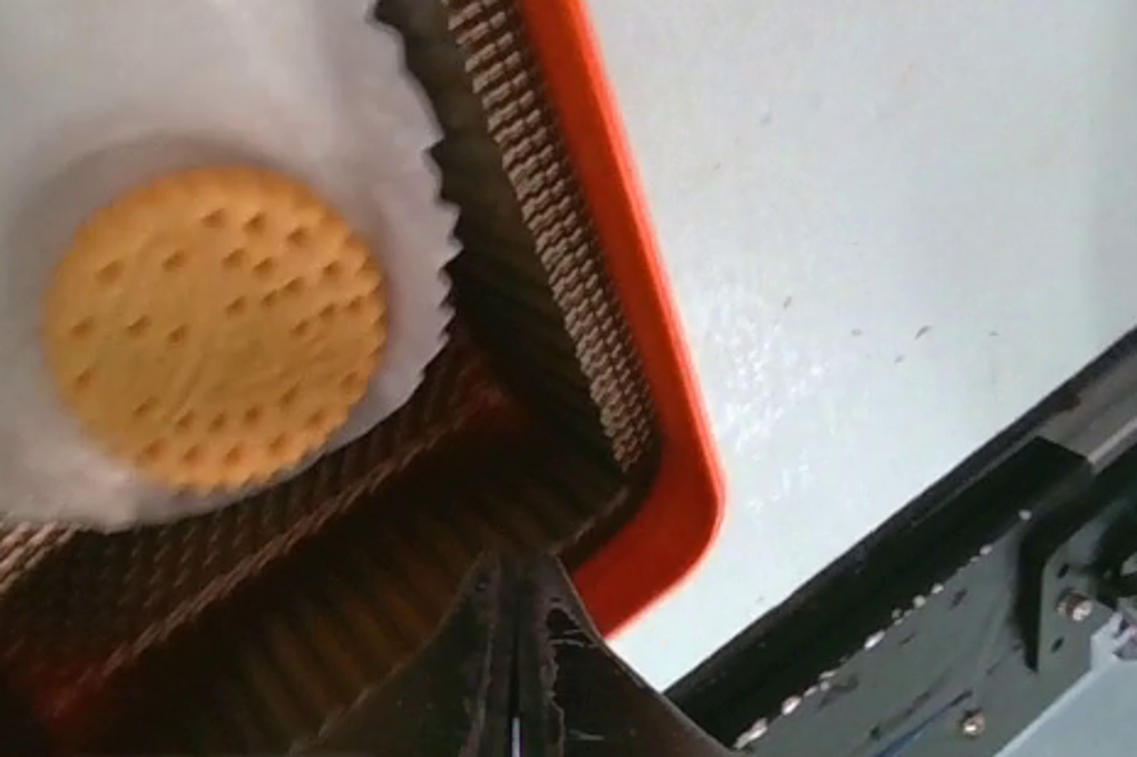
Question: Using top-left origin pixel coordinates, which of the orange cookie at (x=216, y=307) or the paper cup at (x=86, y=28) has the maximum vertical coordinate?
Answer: the orange cookie

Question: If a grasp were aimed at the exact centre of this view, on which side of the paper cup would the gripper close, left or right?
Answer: right

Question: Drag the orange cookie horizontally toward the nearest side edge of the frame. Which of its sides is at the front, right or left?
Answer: left

